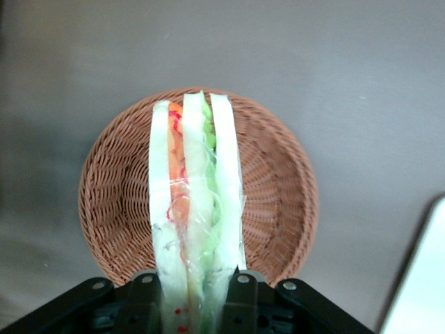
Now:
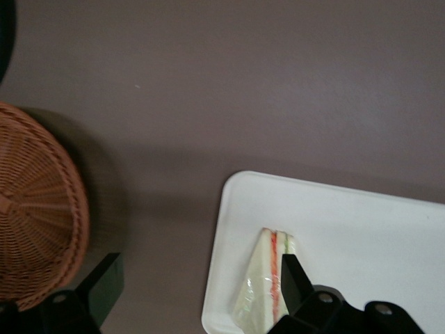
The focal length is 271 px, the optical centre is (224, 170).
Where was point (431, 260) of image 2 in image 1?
out of view
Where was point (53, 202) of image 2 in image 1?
[255, 207]
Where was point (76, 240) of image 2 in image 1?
[300, 250]
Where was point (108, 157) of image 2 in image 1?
[317, 166]
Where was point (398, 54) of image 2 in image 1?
out of view
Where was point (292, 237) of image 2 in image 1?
out of view
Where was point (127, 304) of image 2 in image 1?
hidden
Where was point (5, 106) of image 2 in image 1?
[258, 106]
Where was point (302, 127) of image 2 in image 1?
out of view
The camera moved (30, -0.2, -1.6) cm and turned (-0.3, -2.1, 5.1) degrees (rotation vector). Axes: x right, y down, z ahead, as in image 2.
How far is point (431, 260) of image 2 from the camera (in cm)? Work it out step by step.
In image 1: out of view, so can't triangulate
Depth by eye ≈ 37.2 cm
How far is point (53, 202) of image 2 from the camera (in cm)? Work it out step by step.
In image 1: (255, 207)
Lens distortion: small
Corrected for the turn = (255, 207) rotated by (0.3, 2.1, -5.1) degrees = (268, 202)
Parallax in x = 268 − 53 = 215 px
Pixels from centre = 268 − 224 = 44 px
Depth = (focal length × move right − pixels from centre × move ahead) ÷ parallax = (271 × 30 − 44 × (-1.6)) ÷ 215 = (8130 − (-70.4)) ÷ 215 = 8200.4 ÷ 215 = 38.1 cm
